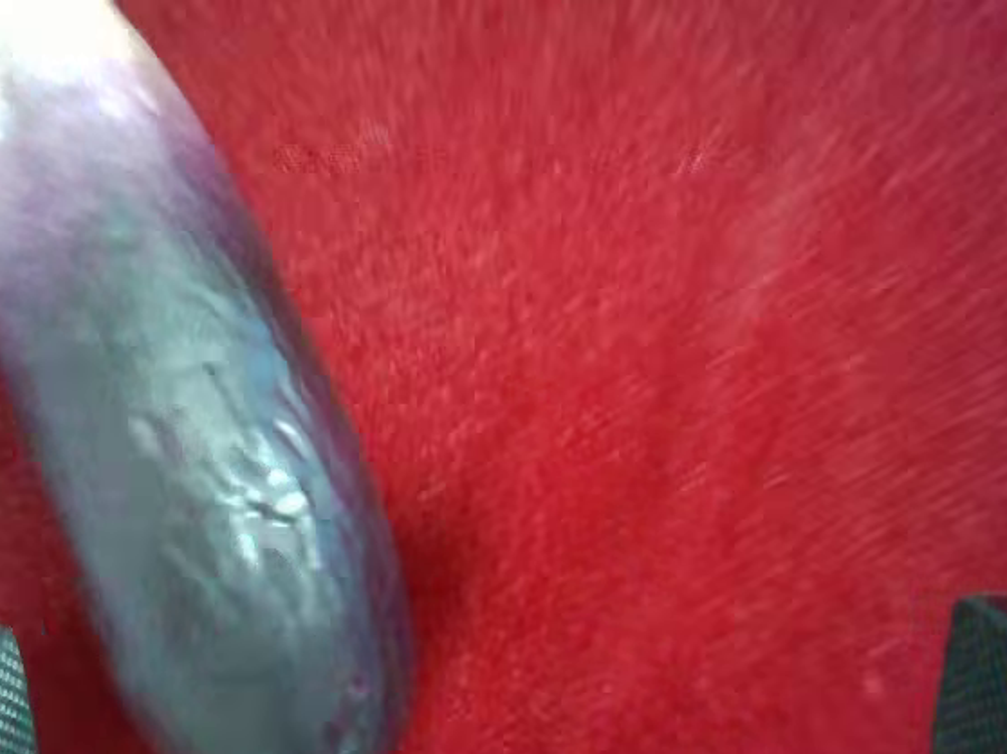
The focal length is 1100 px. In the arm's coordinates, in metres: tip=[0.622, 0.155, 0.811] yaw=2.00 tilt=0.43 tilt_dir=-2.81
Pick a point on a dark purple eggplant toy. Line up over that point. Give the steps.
Dark purple eggplant toy: pixel (213, 543)
Going straight down, the gripper lands at: (454, 605)
Offset right in the image ≈ -0.031 m
Offset up in the image ≈ 0.015 m
Image right, in the arm's axes = (cos(yaw), sin(yaw)) = (cos(2.00), sin(2.00)) = (-0.416, 0.909)
Image up, in the arm's axes = (-sin(yaw), cos(yaw)) = (-0.909, -0.416)
Move = offset right × image right + offset up × image up = -0.031 × (-0.416, 0.909) + 0.015 × (-0.909, -0.416) = (-0.001, -0.034) m
Goal = tip + move = (0.622, 0.155) + (-0.001, -0.034) = (0.621, 0.121) m
Distance to move = √((-0.001)² + (-0.034)²) = 0.034 m
Lined up already (within 0.02 m)? 0.034 ≥ 0.02, so no
